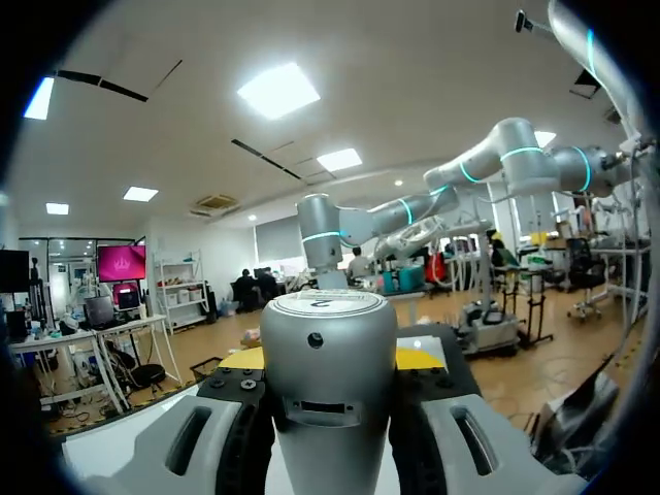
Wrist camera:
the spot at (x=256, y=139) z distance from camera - 227.2 cm
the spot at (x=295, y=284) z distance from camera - 457.2 cm
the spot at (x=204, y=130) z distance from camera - 177.9 cm
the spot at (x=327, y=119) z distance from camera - 214.6 cm
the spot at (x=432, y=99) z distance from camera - 178.1 cm
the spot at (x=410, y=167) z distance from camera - 358.8 cm
